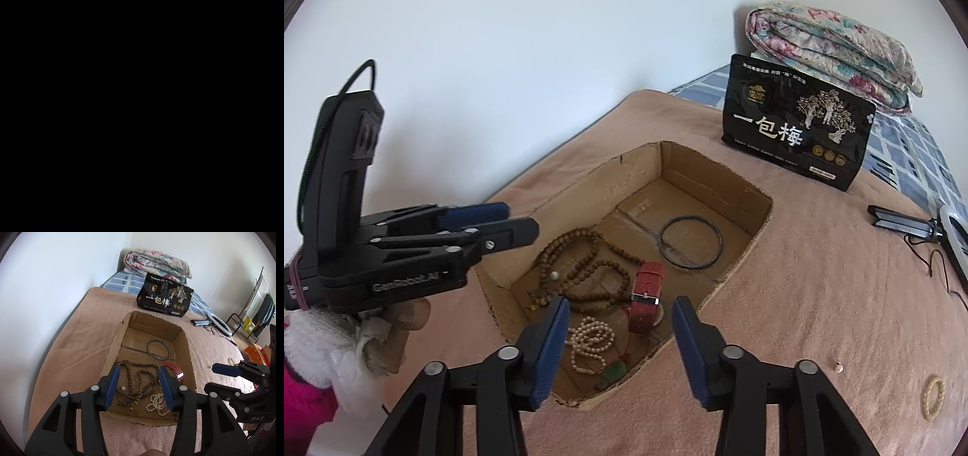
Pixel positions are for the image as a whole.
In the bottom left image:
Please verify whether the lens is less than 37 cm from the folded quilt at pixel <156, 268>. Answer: No
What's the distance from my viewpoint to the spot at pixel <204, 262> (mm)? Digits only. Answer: 1056
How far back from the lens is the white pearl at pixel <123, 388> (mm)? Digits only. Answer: 193
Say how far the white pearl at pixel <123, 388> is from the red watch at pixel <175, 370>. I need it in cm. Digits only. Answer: 11
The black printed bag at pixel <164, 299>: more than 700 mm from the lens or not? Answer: No
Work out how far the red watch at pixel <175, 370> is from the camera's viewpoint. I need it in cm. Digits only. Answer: 19
